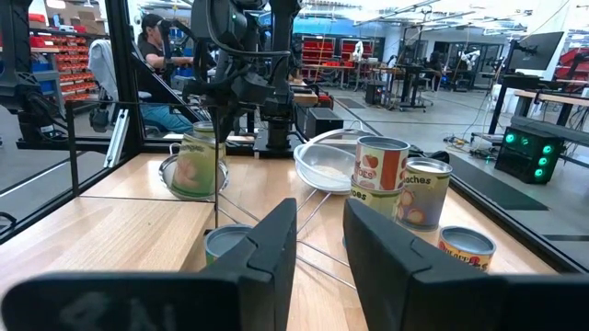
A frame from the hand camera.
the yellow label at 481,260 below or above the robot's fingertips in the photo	Below
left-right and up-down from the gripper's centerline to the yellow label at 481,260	Right by 9 inches; down by 7 inches
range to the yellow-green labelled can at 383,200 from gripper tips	11 inches
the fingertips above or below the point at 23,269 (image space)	Above
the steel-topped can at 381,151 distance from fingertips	10 inches
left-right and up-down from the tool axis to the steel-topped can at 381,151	Right by 4 inches; down by 2 inches
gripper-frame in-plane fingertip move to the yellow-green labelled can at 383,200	Right by 4 inches; down by 4 inches
